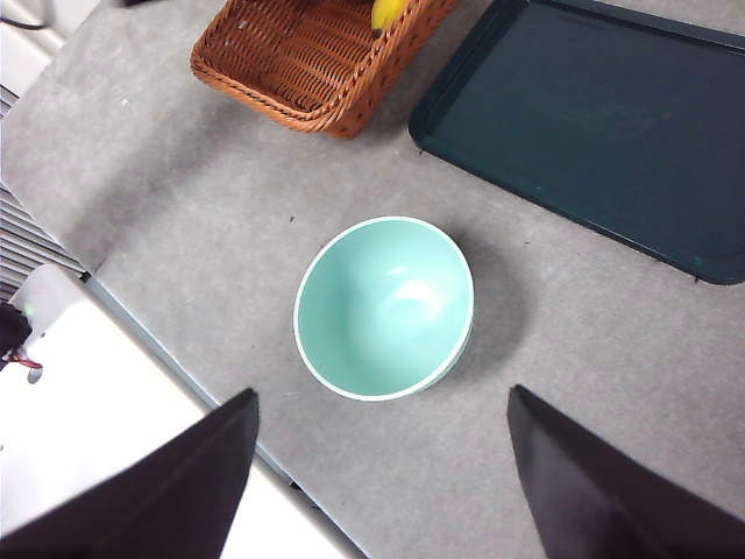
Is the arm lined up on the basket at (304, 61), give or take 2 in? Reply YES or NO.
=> NO.
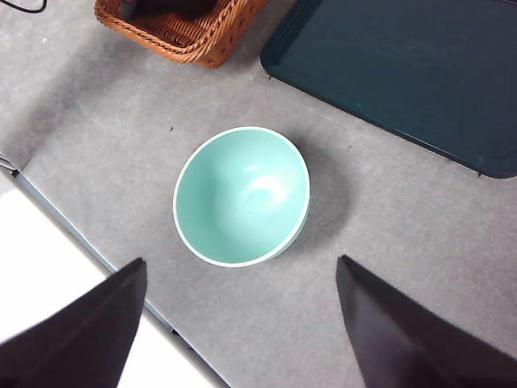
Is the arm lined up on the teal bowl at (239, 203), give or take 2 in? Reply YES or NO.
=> NO.
